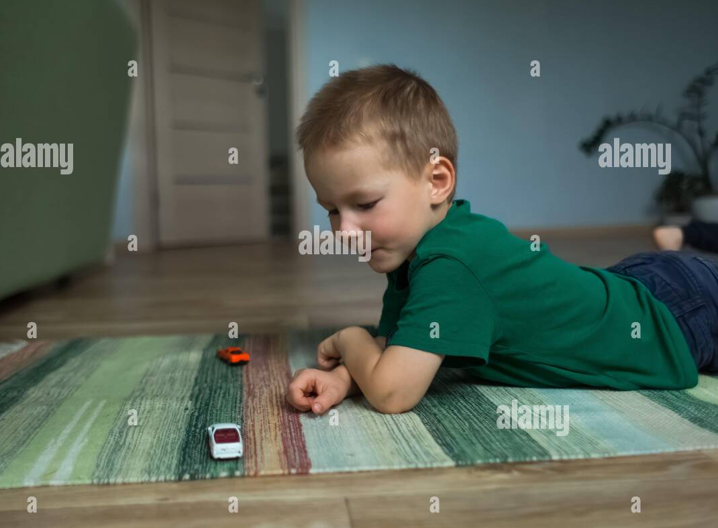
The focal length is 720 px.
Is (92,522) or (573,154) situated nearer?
(92,522)

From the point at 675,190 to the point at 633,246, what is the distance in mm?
908

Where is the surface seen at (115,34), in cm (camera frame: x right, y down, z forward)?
(-75, -71, 221)

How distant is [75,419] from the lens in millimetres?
860

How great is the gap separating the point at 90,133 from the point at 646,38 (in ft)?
11.0

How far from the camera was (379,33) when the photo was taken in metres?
4.00

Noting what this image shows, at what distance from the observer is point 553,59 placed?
4157 mm

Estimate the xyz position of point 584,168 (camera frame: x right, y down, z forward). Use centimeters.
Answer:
(131, -56, 424)

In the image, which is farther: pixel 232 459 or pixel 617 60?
pixel 617 60

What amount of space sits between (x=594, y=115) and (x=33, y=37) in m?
3.44

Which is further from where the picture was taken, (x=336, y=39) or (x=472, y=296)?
(x=336, y=39)

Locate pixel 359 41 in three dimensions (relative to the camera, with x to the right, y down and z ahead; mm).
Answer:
(0, -1232, 3999)

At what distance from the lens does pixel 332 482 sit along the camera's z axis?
679 millimetres

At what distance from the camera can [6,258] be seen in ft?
4.92

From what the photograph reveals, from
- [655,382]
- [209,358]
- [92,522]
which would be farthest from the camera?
[209,358]

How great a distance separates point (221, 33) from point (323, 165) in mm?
3535

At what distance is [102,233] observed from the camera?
249 cm

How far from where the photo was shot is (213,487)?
0.67m

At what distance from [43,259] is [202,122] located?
237 centimetres

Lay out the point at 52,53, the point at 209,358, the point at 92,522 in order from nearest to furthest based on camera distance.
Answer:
1. the point at 92,522
2. the point at 209,358
3. the point at 52,53

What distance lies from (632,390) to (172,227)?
324 centimetres

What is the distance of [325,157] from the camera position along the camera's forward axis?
2.82 ft

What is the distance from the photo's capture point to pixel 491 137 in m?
4.15
